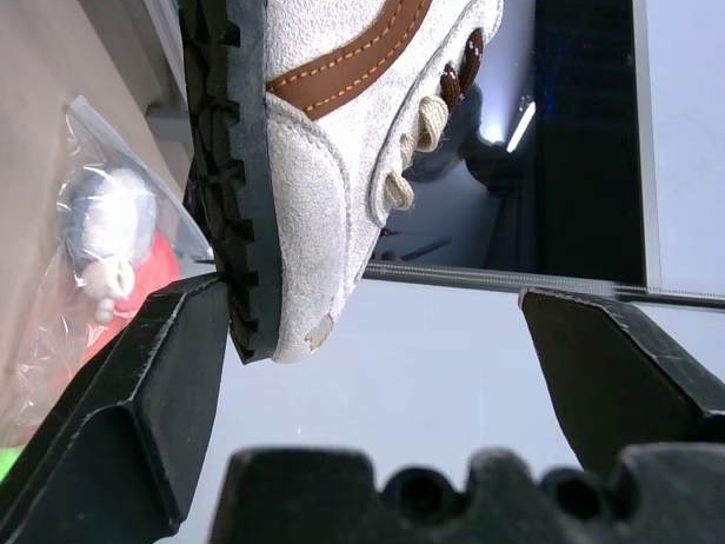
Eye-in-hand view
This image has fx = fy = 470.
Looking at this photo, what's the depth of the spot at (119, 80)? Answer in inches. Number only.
16.9
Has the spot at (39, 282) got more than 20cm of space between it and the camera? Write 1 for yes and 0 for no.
1
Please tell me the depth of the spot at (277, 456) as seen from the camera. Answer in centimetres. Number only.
5.2
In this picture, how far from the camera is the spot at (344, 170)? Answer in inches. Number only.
4.3
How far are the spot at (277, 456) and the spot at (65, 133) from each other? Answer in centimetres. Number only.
39.3
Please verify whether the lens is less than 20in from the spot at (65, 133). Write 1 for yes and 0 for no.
1
